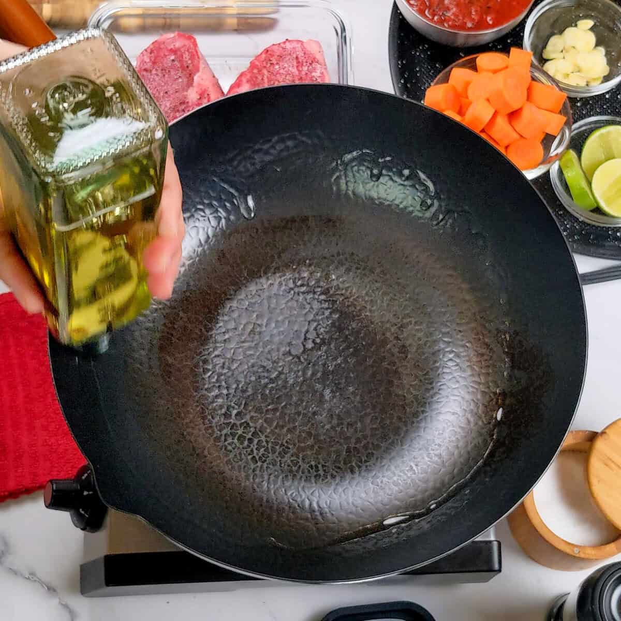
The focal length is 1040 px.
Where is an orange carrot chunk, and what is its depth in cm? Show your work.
Pixel: (508, 91)
Edge pixels: (503, 114), (512, 69)
Size in pixels = √((512 - 503)² + (114 - 69)²) = 46 px
Real size ≈ 3.3 cm
Distance = focal length · real size / size in pixels = 1040 · 3.3 / 46 = 74.6 cm
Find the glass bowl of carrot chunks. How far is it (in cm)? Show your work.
Pixel: (507, 106)
Edge pixels: (446, 68), (567, 145)
Size in pixels = √((567 - 446)² + (145 - 68)²) = 143 px
Real size ≈ 10.5 cm
Distance = focal length · real size / size in pixels = 1040 · 10.5 / 143 = 76.4 cm
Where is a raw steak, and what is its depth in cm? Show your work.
Pixel: (283, 66)
Edge pixels: (229, 89), (322, 55)
Size in pixels = √((322 - 229)² + (89 - 55)²) = 99 px
Real size ≈ 7.4 cm
Distance = focal length · real size / size in pixels = 1040 · 7.4 / 99 = 77.7 cm
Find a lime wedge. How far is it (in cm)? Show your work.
Pixel: (577, 180)
Edge pixels: (565, 151), (589, 210)
Size in pixels = √((589 - 565)² + (210 - 151)²) = 64 px
Real size ≈ 4.8 cm
Distance = focal length · real size / size in pixels = 1040 · 4.8 / 64 = 78.0 cm
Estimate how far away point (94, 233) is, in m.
0.53
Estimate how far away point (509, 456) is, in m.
0.65
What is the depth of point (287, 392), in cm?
67.3
